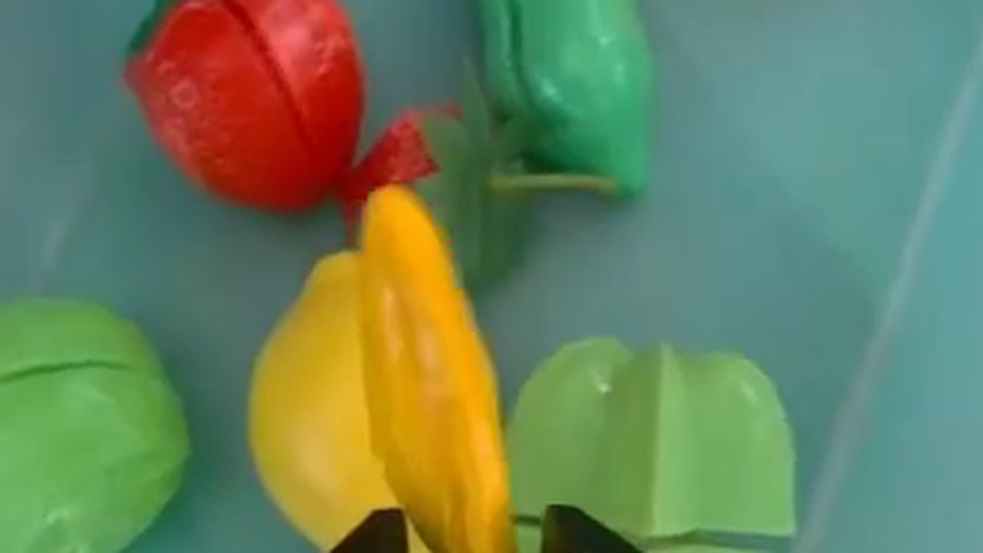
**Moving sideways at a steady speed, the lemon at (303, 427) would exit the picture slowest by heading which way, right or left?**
right

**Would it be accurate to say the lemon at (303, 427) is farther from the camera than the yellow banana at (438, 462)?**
yes

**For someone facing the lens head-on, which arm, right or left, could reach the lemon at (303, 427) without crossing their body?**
right

